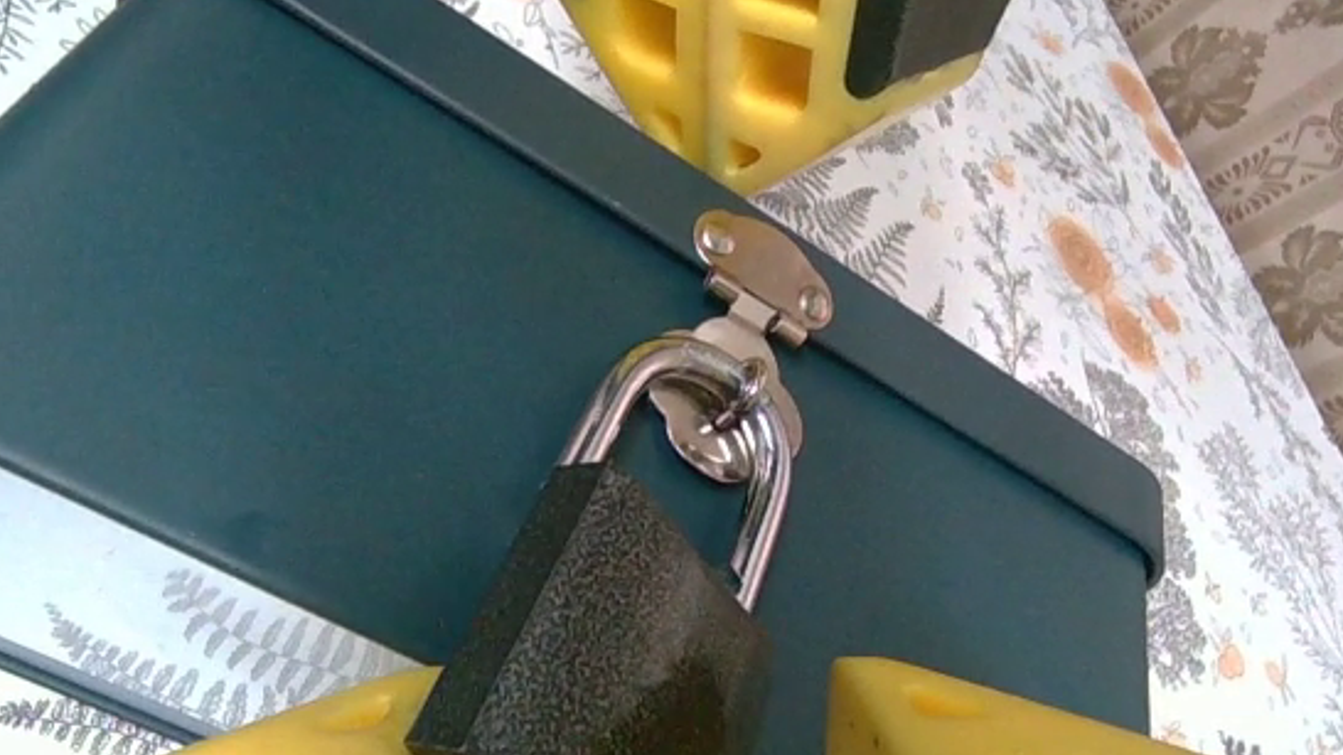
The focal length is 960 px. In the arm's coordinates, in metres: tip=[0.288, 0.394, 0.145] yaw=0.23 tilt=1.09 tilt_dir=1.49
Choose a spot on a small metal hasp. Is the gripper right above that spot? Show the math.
Small metal hasp: at (766, 274)
Going straight down, the gripper lands at: (649, 707)
Error right in the image ≈ 0.015 m
Error up in the image ≈ 0.053 m
Image right, in the arm's axes = (cos(yaw), sin(yaw)) = (cos(0.23), sin(0.23)) = (0.974, 0.228)
Image up, in the arm's axes = (-sin(yaw), cos(yaw)) = (-0.228, 0.974)
Move = error right * image right + error up * image up = 0.015 * (0.974, 0.228) + 0.053 * (-0.228, 0.974) = (0.003, 0.055) m
Goal = tip + move = (0.288, 0.394) + (0.003, 0.055) = (0.291, 0.449) m
Distance to move = sqrt(0.003^2 + 0.055^2) = 0.055 m
Lined up (within 0.02 m)? 0.055 >= 0.02, so no
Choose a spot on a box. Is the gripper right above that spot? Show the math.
Box: at (335, 293)
Going straight down, the gripper lands at: (649, 707)
Error right in the image ≈ -0.035 m
Error up in the image ≈ 0.038 m
Image right, in the arm's axes = (cos(yaw), sin(yaw)) = (cos(0.23), sin(0.23)) = (0.974, 0.228)
Image up, in the arm's axes = (-sin(yaw), cos(yaw)) = (-0.228, 0.974)
Move = error right * image right + error up * image up = -0.035 * (0.974, 0.228) + 0.038 * (-0.228, 0.974) = (-0.043, 0.029) m
Goal = tip + move = (0.288, 0.394) + (-0.043, 0.029) = (0.245, 0.423) m
Distance to move = sqrt((-0.043)^2 + 0.029^2) = 0.052 m
Lined up (within 0.02 m)? 0.052 >= 0.02, so no
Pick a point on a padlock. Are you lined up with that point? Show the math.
Padlock: at (606, 662)
Going straight down, the gripper lands at: (649, 707)
Error right in the image ≈ -0.012 m
Error up in the image ≈ 0.000 m
Image right, in the arm's axes = (cos(yaw), sin(yaw)) = (cos(0.23), sin(0.23)) = (0.974, 0.228)
Image up, in the arm's axes = (-sin(yaw), cos(yaw)) = (-0.228, 0.974)
Move = error right * image right + error up * image up = -0.012 * (0.974, 0.228) + 0.000 * (-0.228, 0.974) = (-0.012, -0.003) m
Goal = tip + move = (0.288, 0.394) + (-0.012, -0.003) = (0.276, 0.391) m
Distance to move = sqrt((-0.012)^2 + (-0.003)^2) = 0.012 m
Lined up (within 0.02 m)? 0.012 < 0.02, so yes
